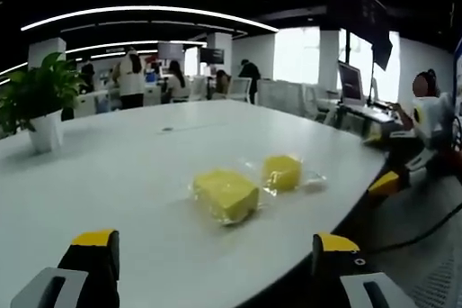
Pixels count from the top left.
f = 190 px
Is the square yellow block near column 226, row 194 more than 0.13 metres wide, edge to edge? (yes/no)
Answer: no
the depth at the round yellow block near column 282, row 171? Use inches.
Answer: 13.1 inches
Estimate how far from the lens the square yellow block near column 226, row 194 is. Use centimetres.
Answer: 26.4 centimetres
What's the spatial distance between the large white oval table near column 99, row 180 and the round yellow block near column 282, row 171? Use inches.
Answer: 14.6 inches
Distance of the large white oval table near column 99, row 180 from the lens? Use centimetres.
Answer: 34.6 centimetres
